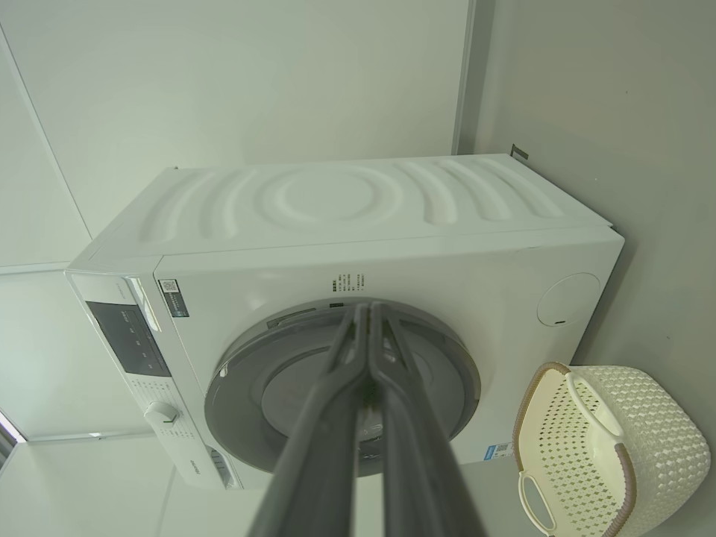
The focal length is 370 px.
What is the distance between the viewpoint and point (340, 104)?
99.7cm

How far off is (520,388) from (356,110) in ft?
2.630

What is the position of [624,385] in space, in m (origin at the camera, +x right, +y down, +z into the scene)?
(0.374, 0.164, 0.494)

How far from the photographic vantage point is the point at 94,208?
1.095 m

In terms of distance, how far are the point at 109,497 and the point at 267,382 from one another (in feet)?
4.617

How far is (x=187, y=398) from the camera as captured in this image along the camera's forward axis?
24.62 inches

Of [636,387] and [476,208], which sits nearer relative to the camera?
[636,387]

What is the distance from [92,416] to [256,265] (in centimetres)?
160.4

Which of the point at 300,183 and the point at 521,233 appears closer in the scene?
the point at 521,233

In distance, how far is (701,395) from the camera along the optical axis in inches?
17.44

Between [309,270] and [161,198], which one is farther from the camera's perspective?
[161,198]

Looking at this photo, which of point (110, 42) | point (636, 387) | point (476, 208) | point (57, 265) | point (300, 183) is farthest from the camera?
point (57, 265)

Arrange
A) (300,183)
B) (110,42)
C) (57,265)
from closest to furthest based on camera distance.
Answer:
(300,183) < (110,42) < (57,265)

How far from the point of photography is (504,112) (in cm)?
93.5

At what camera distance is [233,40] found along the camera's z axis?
2.966 feet

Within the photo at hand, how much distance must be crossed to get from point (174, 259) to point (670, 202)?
0.675 metres

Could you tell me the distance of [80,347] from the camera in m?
1.376

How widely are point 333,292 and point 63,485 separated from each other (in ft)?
5.703

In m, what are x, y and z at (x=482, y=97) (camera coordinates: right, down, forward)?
(0.358, -0.493, 1.037)

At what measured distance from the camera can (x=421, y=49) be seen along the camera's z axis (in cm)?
94.1

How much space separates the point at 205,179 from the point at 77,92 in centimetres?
55.5

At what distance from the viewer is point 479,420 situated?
744 mm

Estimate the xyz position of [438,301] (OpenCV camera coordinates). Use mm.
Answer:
(123, 50, 555)
